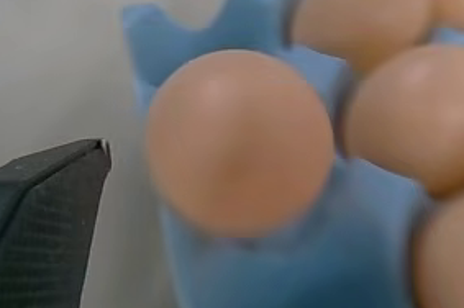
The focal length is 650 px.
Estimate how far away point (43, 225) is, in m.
0.076
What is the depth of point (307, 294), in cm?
14.1
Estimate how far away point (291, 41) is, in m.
0.198
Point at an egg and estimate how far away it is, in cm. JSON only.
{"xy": [238, 130], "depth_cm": 14.6}
